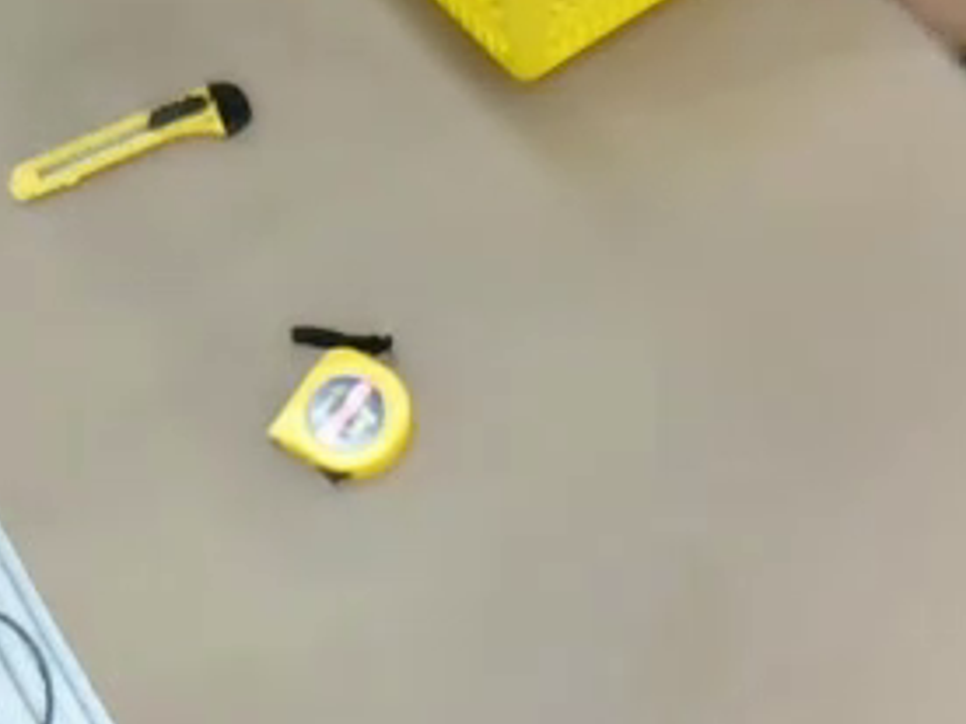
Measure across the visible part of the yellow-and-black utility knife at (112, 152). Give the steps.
Real span ≈ 14.4 cm
Edge pixels: (12, 193), (245, 99)
Span in pixels = √((245 − 12)² + (193 − 99)²) = 251 px
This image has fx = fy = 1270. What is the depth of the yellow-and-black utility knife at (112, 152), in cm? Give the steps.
Distance = focal length × real span / span in pixels = 1270 × 14.4 / 251 = 72.9 cm
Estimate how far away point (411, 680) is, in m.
0.59
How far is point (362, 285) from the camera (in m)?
0.67
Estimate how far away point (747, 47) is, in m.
0.69
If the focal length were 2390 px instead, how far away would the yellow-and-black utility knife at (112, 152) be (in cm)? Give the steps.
Distance = focal length × real span / span in pixels = 2390 × 14.4 / 251 = 137.1 cm
